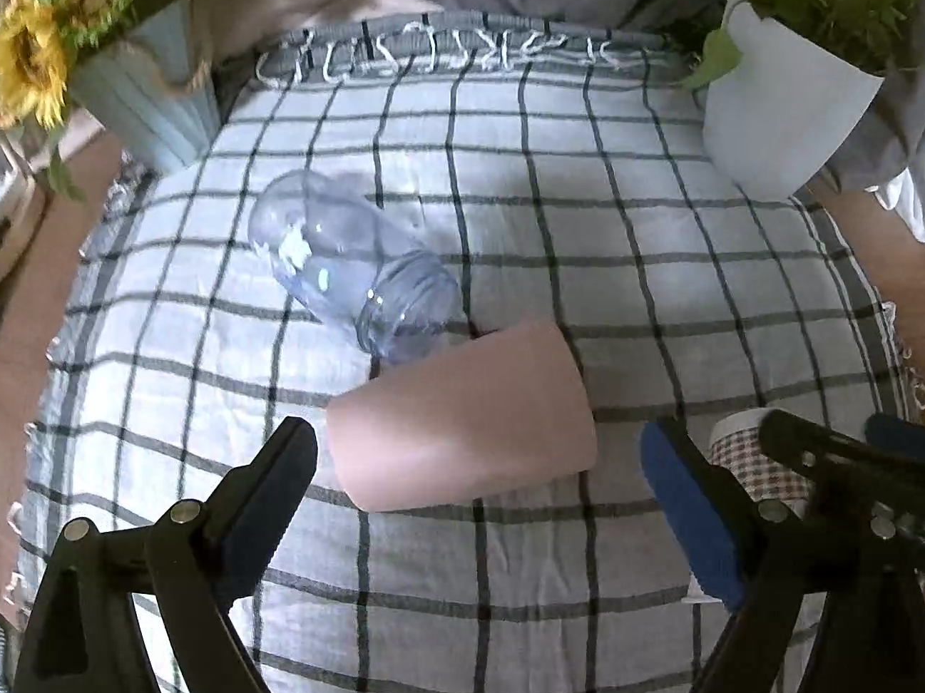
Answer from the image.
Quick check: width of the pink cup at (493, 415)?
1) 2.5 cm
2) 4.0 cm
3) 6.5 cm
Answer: 3
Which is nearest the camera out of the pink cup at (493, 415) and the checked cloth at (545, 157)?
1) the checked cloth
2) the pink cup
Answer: 2
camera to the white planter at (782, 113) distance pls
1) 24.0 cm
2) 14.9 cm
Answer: 1
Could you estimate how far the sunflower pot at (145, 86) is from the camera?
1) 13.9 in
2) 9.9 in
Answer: 2
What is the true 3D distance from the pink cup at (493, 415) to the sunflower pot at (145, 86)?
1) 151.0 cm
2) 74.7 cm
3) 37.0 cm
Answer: 3
